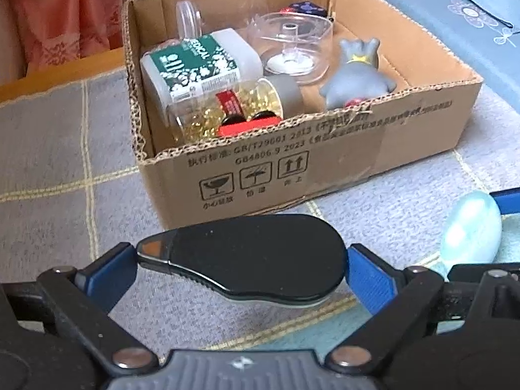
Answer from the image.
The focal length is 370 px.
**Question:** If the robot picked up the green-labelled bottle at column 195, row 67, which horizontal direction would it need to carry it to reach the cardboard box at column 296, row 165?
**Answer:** Right.

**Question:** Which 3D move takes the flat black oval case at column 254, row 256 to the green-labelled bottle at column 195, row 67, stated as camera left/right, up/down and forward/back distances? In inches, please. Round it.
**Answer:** 2 inches left, 4 inches up and 5 inches forward.

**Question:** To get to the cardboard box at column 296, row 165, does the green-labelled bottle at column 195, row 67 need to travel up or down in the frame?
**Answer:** Down.

